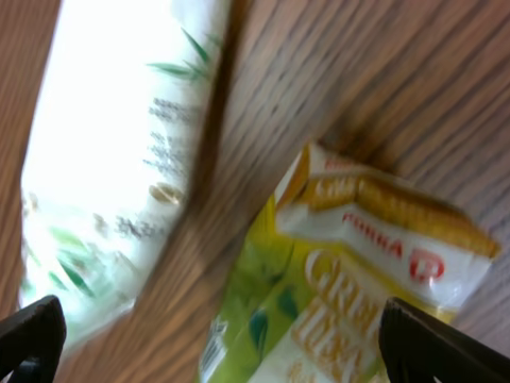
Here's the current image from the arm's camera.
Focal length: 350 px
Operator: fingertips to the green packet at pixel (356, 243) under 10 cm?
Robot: Yep.
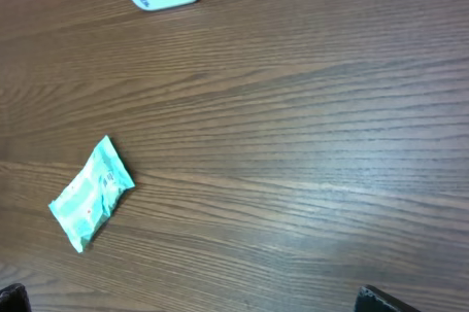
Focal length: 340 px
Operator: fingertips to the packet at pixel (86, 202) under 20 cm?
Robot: Nope.
